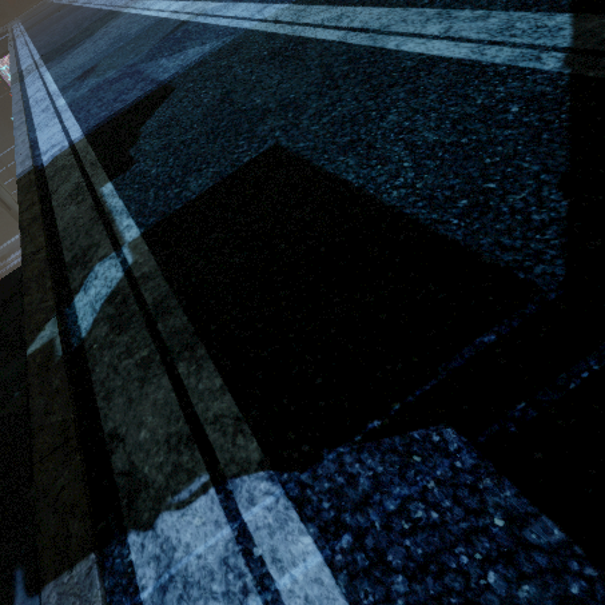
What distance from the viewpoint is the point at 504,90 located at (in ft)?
9.94

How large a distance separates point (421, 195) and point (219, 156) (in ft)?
6.82

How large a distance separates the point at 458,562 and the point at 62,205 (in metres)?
4.94

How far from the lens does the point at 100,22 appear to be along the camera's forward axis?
44.3 feet

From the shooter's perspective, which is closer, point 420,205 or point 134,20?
point 420,205

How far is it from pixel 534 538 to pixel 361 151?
2.57 metres

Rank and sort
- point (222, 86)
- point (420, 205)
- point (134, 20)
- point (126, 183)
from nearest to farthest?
1. point (420, 205)
2. point (126, 183)
3. point (222, 86)
4. point (134, 20)

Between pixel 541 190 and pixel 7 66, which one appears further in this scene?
pixel 7 66

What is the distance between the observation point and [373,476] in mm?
1569

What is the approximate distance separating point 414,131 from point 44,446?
3033mm

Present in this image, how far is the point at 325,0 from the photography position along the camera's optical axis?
5995 mm

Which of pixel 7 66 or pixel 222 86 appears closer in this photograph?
pixel 222 86

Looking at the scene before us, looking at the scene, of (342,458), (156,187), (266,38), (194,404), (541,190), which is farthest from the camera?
(266,38)

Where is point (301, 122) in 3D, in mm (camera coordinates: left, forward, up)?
(33, 3799, 1507)

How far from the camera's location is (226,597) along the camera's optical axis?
4.68 feet

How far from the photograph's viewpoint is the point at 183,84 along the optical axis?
19.1ft

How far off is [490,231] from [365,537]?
1.56m

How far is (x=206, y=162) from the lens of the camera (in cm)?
396

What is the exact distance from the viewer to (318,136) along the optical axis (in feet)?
11.5

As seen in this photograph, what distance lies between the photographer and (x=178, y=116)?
506cm

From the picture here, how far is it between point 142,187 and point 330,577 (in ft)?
12.4

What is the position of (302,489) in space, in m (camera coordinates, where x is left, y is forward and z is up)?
(0.00, 1.61, -0.74)

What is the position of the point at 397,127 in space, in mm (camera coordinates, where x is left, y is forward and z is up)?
(-644, 3187, 1204)
